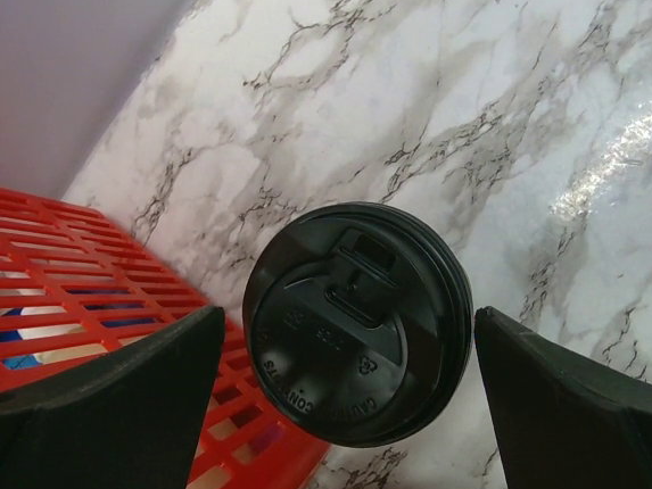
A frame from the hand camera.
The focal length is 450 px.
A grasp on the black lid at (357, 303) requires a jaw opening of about 2.9 inches.
